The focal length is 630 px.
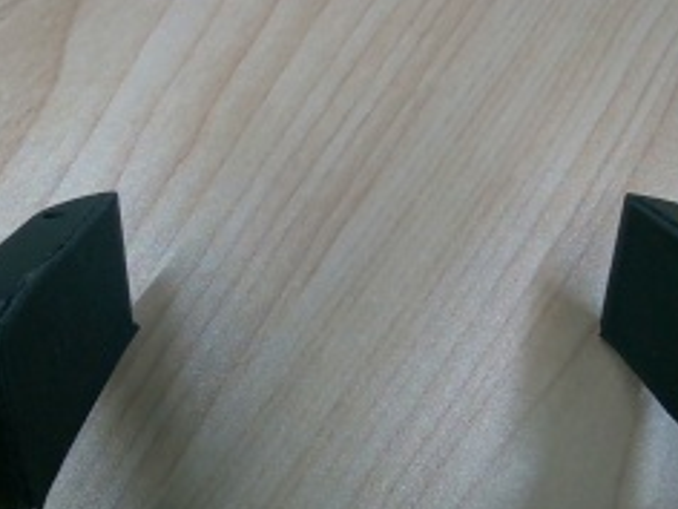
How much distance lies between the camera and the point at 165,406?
9.7 cm

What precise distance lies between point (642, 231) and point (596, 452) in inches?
1.45

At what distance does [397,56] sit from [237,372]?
0.070m

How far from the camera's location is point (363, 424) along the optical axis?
97 millimetres

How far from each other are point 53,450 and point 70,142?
0.209 ft

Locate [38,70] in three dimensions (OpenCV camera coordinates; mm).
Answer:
(-60, -37, 121)

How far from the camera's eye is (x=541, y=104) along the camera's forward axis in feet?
0.398

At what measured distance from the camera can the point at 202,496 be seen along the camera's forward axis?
0.302 feet

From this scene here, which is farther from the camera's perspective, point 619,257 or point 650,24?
point 650,24

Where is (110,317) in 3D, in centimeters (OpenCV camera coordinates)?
(-3.2, 0.9, 8.6)

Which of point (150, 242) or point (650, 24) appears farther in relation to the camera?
point (650, 24)

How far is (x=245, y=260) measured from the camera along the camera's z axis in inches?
4.19

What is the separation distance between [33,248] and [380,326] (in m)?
0.054

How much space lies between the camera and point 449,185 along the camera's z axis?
0.373 ft

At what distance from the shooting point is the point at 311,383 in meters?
0.099

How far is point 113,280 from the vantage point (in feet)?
0.282

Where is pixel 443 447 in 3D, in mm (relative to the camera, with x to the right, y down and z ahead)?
(16, 29, 96)

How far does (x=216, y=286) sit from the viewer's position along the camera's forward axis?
0.343 feet

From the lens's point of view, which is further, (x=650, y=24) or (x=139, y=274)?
(x=650, y=24)

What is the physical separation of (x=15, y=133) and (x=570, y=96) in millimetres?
107
